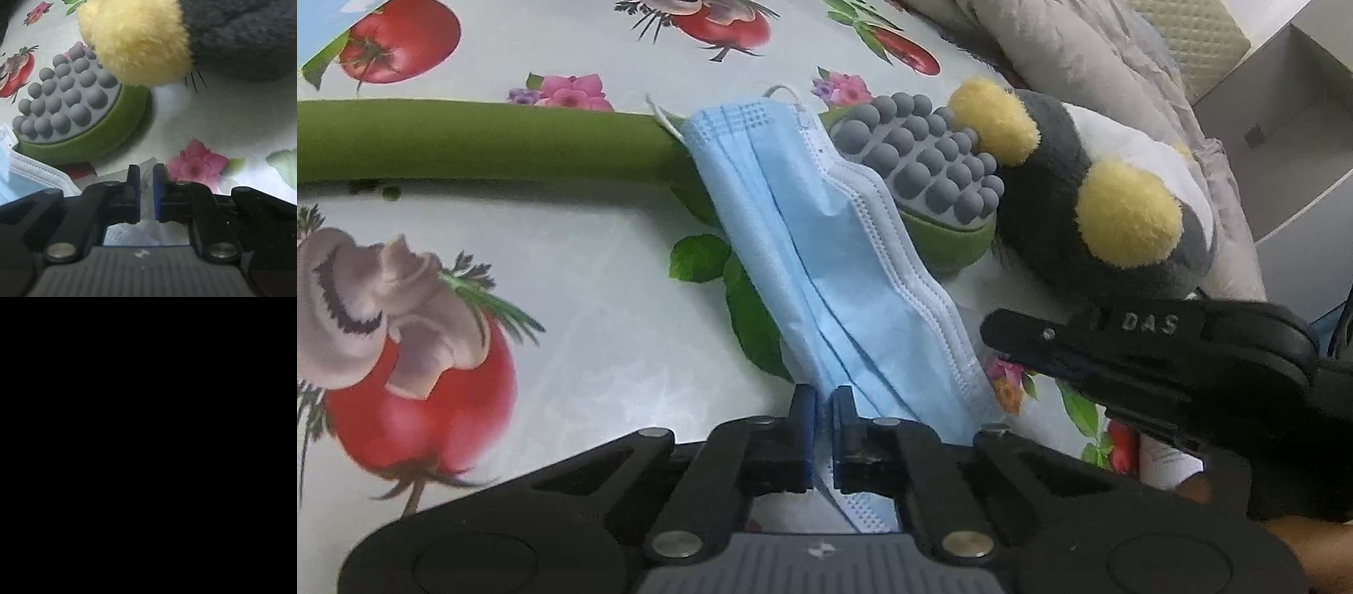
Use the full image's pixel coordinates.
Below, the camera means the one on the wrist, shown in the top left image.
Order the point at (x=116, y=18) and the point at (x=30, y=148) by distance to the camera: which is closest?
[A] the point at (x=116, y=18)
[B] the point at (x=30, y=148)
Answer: A
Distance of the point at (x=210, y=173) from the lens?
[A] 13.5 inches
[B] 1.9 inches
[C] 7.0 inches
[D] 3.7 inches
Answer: C
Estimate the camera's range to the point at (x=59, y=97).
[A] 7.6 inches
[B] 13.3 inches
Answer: A
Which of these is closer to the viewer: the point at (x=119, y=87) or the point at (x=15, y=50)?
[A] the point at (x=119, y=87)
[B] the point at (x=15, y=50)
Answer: A
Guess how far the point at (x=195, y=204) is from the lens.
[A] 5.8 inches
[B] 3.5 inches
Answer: B
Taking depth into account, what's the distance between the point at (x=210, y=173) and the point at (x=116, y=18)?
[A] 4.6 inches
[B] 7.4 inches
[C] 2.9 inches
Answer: A
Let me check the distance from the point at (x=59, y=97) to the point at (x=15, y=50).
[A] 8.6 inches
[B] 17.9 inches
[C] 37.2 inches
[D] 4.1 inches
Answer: A
